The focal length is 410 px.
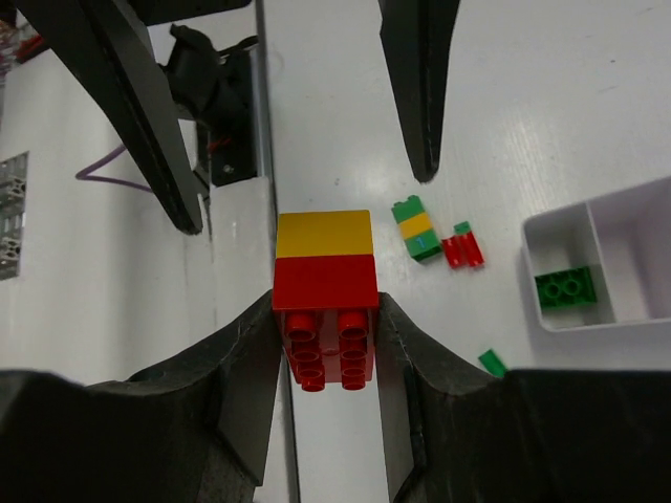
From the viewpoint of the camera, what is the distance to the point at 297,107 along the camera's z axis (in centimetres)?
54.6

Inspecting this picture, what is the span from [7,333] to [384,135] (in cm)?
69.8

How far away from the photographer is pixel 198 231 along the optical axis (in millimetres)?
129

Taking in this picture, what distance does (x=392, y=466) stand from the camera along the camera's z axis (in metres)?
0.091

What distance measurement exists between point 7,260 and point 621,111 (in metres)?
0.927

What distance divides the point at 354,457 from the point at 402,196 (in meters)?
0.284

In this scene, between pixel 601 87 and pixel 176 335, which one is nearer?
pixel 601 87

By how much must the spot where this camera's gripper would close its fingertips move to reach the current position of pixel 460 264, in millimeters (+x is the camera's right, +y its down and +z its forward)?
(124, -3, 269)

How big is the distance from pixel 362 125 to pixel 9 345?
67.6 centimetres

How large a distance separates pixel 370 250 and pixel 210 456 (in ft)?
0.258

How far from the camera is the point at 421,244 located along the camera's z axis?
413 mm

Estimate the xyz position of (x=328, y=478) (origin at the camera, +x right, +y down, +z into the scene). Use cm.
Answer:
(-1.6, 24.2, 43.3)

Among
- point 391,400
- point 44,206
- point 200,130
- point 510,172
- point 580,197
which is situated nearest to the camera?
point 391,400

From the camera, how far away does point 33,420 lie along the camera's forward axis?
1.36 inches

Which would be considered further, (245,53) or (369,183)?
(245,53)

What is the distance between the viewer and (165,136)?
0.117 metres

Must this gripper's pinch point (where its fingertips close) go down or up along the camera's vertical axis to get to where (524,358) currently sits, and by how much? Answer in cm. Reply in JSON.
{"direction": "down", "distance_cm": 8.5}

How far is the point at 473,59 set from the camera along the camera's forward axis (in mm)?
464

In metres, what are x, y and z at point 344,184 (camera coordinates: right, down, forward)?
(0.000, -0.077, 0.496)

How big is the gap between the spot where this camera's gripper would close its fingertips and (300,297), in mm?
27

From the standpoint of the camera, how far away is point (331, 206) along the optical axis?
49.6cm

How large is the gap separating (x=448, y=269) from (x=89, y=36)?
380mm

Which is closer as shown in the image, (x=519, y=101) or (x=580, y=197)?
(x=580, y=197)

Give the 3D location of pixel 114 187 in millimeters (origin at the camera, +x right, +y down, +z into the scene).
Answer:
(-370, -101, 660)

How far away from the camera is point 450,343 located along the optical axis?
0.414 metres

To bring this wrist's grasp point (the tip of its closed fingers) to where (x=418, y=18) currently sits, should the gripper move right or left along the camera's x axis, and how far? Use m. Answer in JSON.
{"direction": "right", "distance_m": 0.025}

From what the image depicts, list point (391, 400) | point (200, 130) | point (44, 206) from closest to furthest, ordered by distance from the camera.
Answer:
point (391, 400)
point (200, 130)
point (44, 206)
